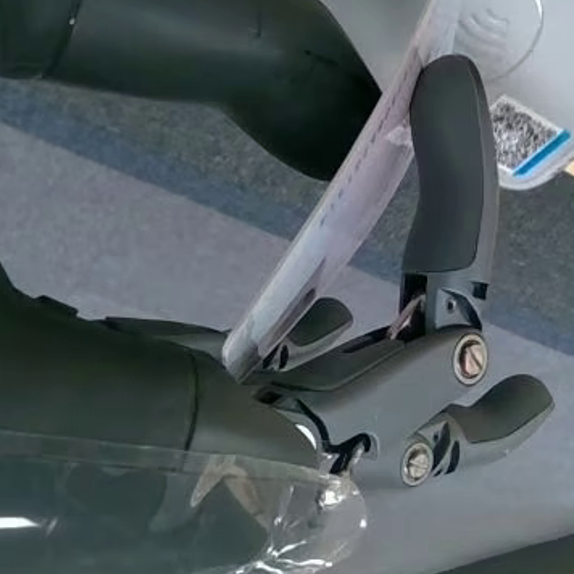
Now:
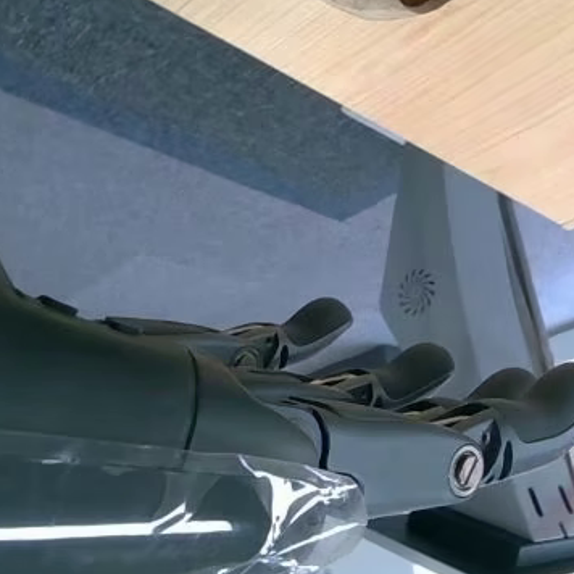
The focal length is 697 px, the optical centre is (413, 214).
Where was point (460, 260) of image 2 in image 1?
out of view
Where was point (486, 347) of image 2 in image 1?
out of view
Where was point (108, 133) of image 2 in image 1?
[392, 283]
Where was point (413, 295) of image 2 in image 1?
out of view
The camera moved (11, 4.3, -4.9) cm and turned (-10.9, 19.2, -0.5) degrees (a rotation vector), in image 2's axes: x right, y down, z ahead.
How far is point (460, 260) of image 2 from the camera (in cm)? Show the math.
Match in image 1: out of view, so can't triangulate
Depth ≈ 130.8 cm
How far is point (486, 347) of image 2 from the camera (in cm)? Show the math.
Match in image 1: out of view, so can't triangulate
Depth ≈ 124.8 cm
